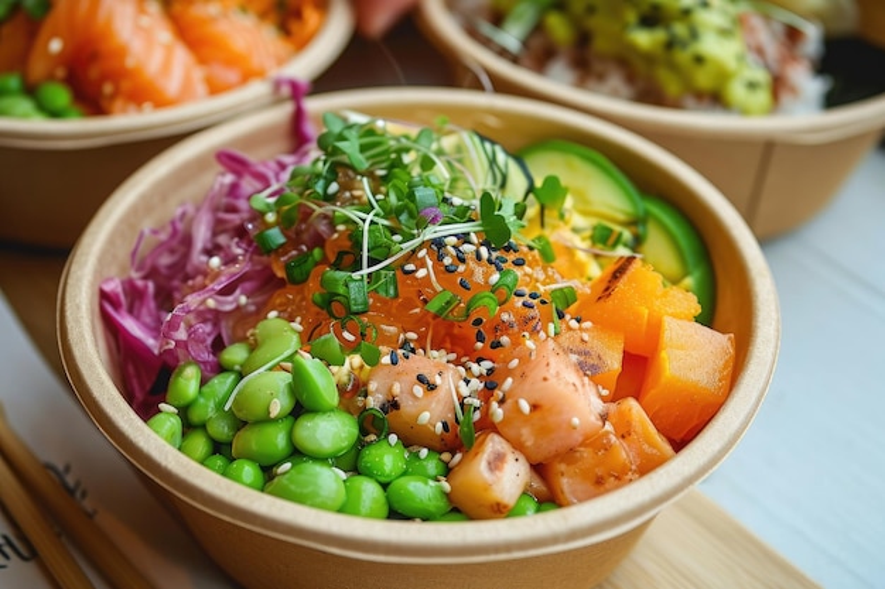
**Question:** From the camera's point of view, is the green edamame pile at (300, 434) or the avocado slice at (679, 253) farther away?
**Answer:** the avocado slice

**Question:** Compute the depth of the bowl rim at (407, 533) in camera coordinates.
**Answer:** about 25.8 centimetres

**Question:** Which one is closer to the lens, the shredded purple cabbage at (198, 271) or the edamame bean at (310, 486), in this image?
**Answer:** the edamame bean

